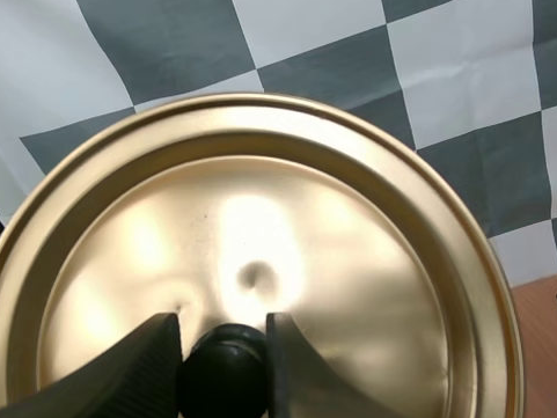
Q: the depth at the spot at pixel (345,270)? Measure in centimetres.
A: 15.1 cm
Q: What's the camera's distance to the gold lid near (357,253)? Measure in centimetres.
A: 15.1 cm
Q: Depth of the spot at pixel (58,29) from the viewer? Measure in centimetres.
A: 48.7 cm
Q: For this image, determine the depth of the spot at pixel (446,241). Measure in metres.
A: 0.142 m
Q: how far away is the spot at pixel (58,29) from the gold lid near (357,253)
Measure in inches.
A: 18.8 in
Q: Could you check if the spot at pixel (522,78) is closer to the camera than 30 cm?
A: no
